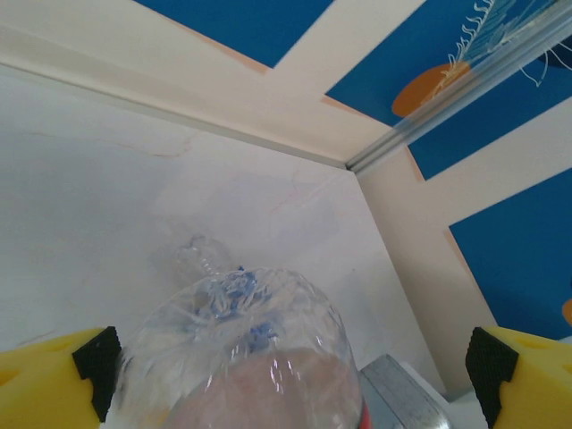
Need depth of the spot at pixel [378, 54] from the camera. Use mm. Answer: The spot at pixel [378, 54] sits about 566 millimeters away.
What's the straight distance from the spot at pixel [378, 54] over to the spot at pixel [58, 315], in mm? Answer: Just about 557 millimeters.
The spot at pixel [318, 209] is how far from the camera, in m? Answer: Around 0.661 meters.
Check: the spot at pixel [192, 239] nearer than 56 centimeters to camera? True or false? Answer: true
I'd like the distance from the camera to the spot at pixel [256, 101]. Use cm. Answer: Somewhere near 57.7 centimeters.
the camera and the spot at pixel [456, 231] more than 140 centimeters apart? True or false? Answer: false
